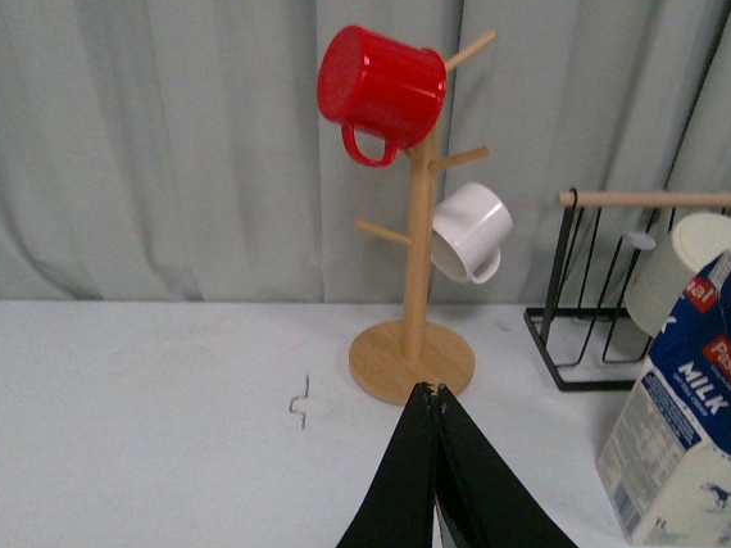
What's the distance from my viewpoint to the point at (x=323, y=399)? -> Maybe 477 millimetres.
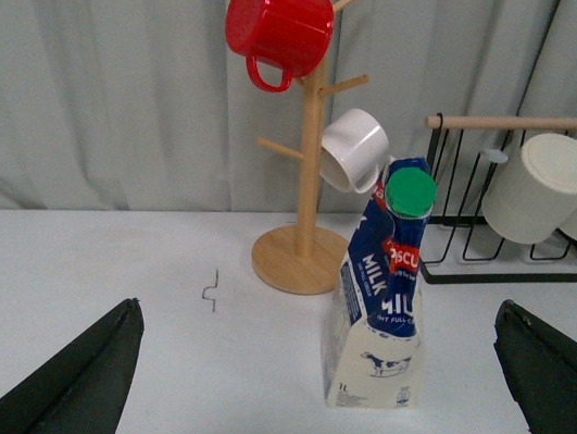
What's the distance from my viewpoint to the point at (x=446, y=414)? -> Maybe 367 millimetres.
